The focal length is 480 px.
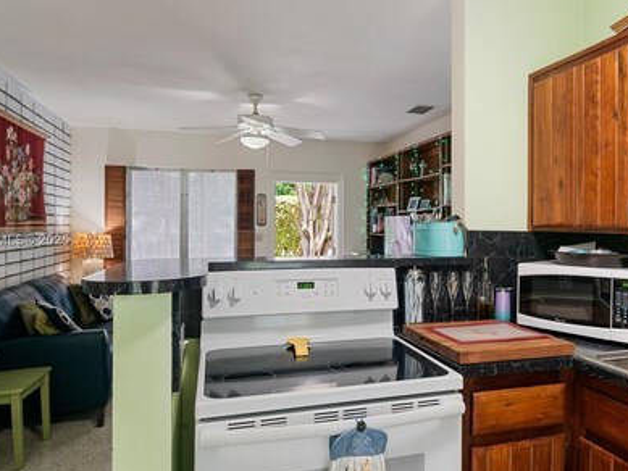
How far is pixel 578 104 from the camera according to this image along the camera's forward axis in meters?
1.91

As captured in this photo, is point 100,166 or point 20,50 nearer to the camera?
point 20,50

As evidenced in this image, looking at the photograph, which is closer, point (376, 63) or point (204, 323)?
point (204, 323)

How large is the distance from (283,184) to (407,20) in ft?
13.2

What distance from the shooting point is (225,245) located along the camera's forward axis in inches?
250

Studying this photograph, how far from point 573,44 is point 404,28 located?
101 centimetres

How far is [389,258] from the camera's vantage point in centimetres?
206

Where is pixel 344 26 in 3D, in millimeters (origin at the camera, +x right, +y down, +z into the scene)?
(203, -1276, 2919)

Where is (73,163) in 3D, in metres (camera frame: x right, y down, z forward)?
(-2.69, -0.82, 5.89)

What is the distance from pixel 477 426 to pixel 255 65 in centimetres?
303

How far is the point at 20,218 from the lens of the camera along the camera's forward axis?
4235mm

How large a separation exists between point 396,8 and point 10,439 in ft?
11.9

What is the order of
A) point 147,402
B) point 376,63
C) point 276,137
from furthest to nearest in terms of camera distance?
point 276,137
point 376,63
point 147,402

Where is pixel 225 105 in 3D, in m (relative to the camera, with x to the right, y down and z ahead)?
(-0.84, -1.28, 4.85)

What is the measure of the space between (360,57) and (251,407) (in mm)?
2791

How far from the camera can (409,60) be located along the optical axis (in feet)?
11.3

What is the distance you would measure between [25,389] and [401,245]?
232cm

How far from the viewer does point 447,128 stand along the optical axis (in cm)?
511

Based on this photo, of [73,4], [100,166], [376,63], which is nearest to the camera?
[73,4]

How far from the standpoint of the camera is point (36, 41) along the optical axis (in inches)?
134

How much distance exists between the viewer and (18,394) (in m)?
2.92

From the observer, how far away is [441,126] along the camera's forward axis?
5221 mm
